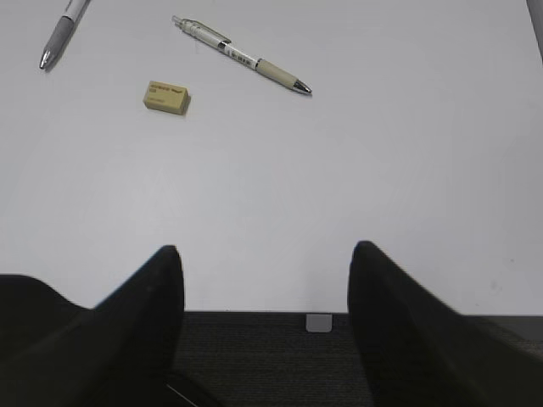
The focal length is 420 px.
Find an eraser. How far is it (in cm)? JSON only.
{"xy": [163, 97], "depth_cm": 35.0}
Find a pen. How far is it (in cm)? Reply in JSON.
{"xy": [195, 29], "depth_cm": 37.8}
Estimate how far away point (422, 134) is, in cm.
35.9
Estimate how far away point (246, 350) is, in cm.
96.5
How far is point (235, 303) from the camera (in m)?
0.30
